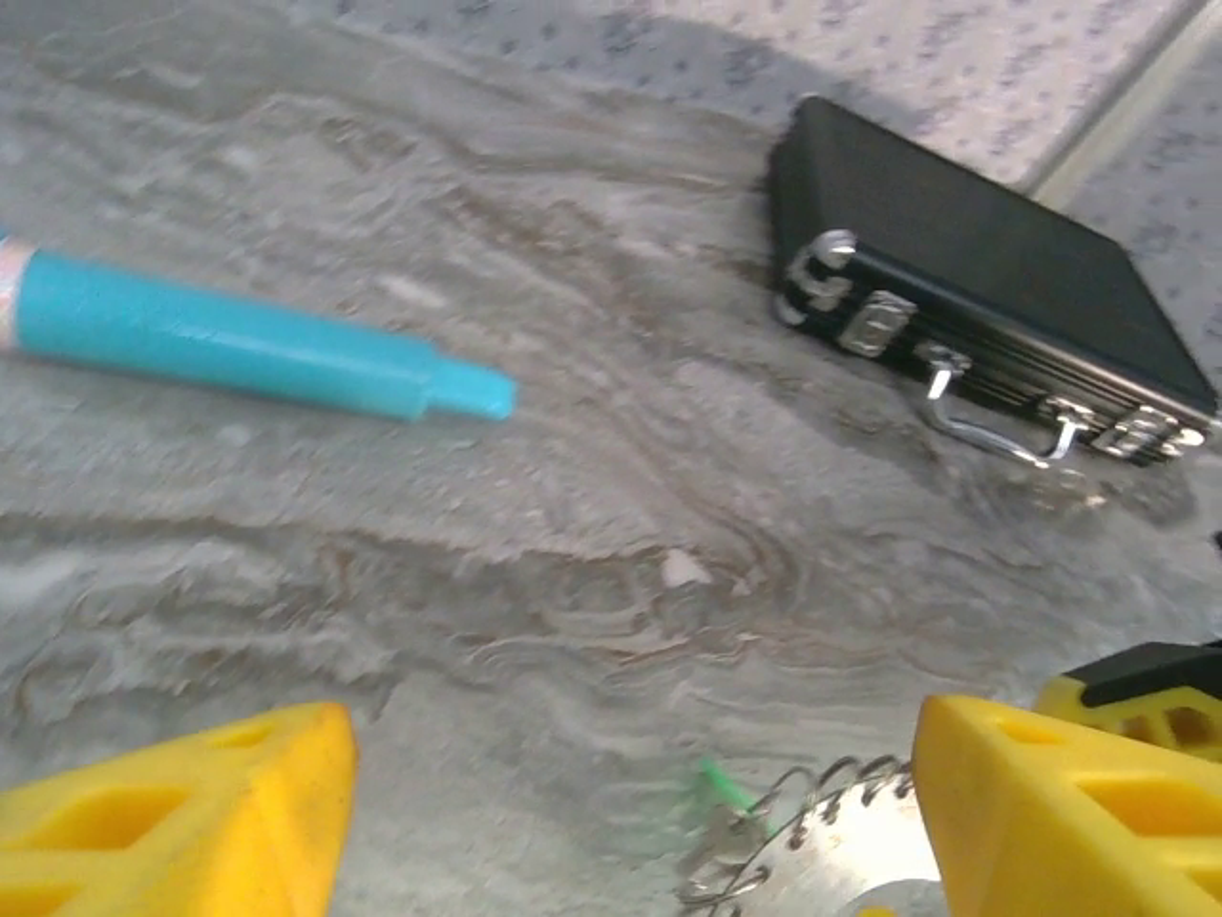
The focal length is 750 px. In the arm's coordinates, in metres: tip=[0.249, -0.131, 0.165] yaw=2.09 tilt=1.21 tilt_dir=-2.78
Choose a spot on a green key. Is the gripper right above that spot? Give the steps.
Green key: at (726, 784)
Spot straight below the gripper: below the picture
Offset right in the picture ~ 0.098 m
Offset up in the picture ~ 0.055 m
Picture right, in the arm's axes = (cos(yaw), sin(yaw)) = (cos(2.09), sin(2.09)) = (-0.496, 0.868)
Picture up, in the arm's axes = (-sin(yaw), cos(yaw)) = (-0.868, -0.496)
Move = offset right * picture right + offset up * picture up = 0.098 * (-0.496, 0.868) + 0.055 * (-0.868, -0.496) = (-0.096, 0.058) m
Target = tip + move = (0.249, -0.131) + (-0.096, 0.058) = (0.153, -0.073) m
Distance to move = sqrt((-0.096)**2 + 0.058**2) = 0.112 m
Lined up (within 0.02 m)? 0.112 >= 0.02, so no
